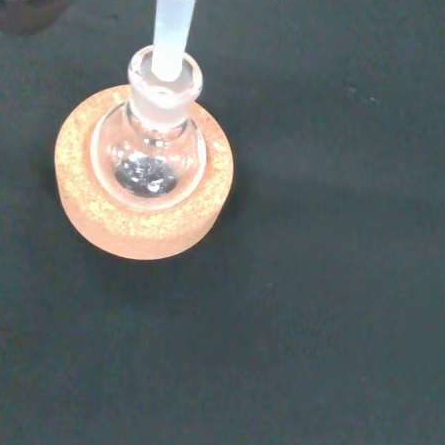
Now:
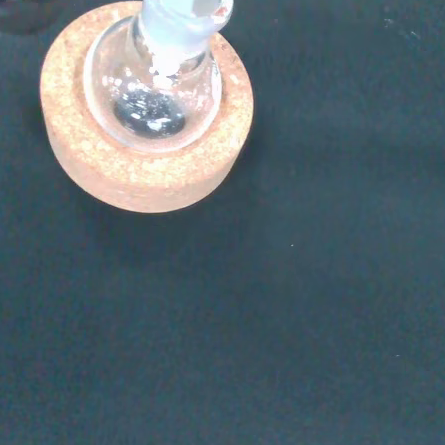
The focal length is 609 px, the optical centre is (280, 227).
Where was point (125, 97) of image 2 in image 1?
[126, 166]
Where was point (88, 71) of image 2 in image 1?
[95, 145]
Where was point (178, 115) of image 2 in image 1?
[170, 177]
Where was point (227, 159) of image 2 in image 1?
[211, 214]
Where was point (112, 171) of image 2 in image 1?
[115, 227]
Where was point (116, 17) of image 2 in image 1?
[117, 99]
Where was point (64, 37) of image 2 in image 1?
[74, 116]
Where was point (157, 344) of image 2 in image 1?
[153, 373]
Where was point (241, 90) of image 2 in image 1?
[223, 155]
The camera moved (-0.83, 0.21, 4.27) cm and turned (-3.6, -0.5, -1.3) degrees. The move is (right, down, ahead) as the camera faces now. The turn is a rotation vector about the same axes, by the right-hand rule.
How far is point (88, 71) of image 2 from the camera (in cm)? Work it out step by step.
In image 1: (95, 145)
Lens distortion: small
With the camera's turn undone = (95, 145) rotated by (3.6, 0.5, 1.3) degrees = (101, 102)
Parallax in y = 102 - 71 = 31 px
Pixels from centre = 102 - 227 = -125 px
Depth = (focal length · move down - pixels from centre · move ahead) / parallax = (609 · 0.21 - (-125) · 4.27) / 31 = (127.89 - (-533.75)) / 31 = 661.64 / 31 = 21.3 cm
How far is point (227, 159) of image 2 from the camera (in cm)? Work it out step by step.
In image 1: (211, 214)
Lens distortion: small
With the camera's turn undone = (211, 214) rotated by (3.6, 0.5, 1.3) degrees = (217, 174)
Parallax in y = 174 - 159 = 15 px
Pixels from centre = 174 - 227 = -53 px
Depth = (focal length · move down - pixels from centre · move ahead) / parallax = (609 · 0.21 - (-53) · 4.27) / 15 = (127.89 - (-226.31)) / 15 = 354.2 / 15 = 23.6 cm
